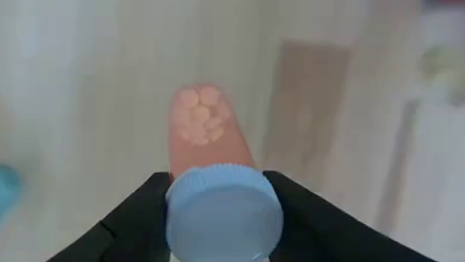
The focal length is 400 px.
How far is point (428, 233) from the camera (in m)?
0.277
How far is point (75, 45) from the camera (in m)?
0.187
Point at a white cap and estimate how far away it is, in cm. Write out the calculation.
Position in the image: (224, 224)
Endpoints: (168, 217), (282, 217)
Apparent size = 282 - 168 = 114 px
Actual size: about 2.5 cm
Distance from the camera = focal length * actual size / apparent size = 400 * 2.5 / 114 = 8.8 cm
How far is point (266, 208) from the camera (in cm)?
8.5
